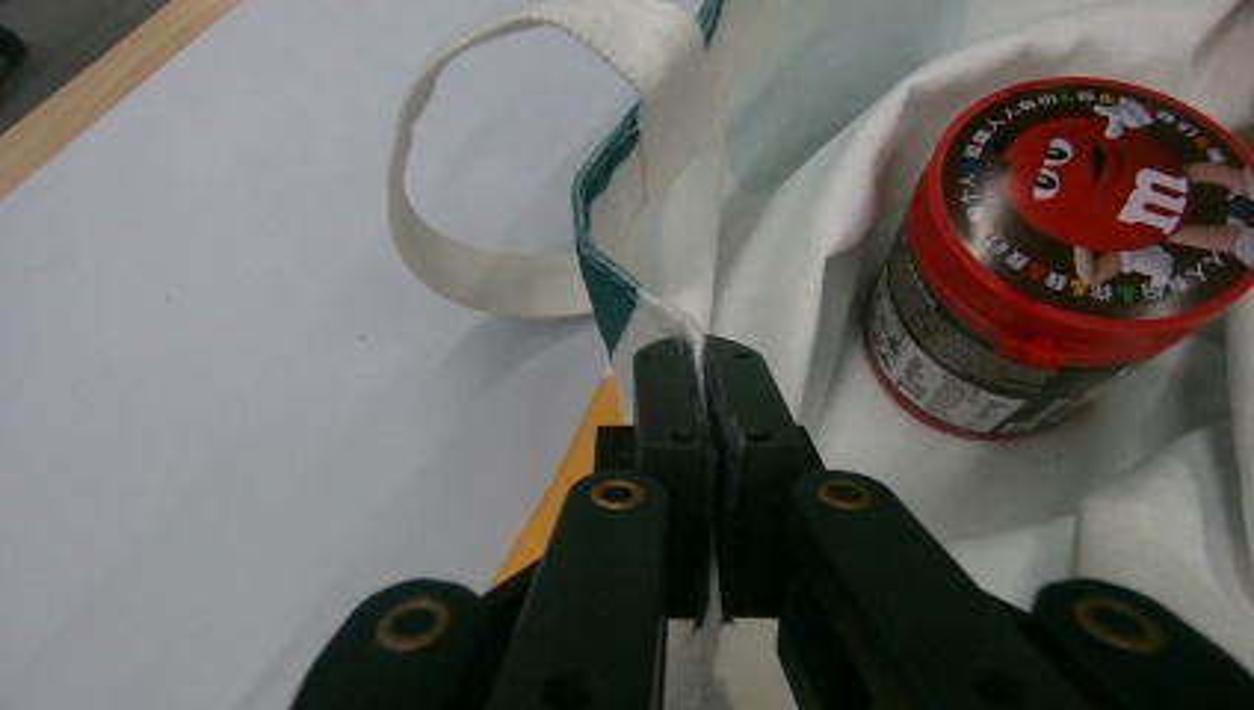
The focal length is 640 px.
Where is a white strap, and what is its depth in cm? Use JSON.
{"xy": [643, 34], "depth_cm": 9.8}
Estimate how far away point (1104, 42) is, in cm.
16.4
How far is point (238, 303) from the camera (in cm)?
24.3
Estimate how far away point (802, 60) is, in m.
0.22
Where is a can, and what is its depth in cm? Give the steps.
Position in the image: (1072, 252)
Edge pixels: (965, 114), (1131, 366)
Size in pixels = sqrt((1131 - 965)^2 + (366 - 114)^2) = 302 px
True size: about 6.4 cm
Distance from the camera = focal length * true size / size in pixels = 640 * 6.4 / 302 = 13.6 cm
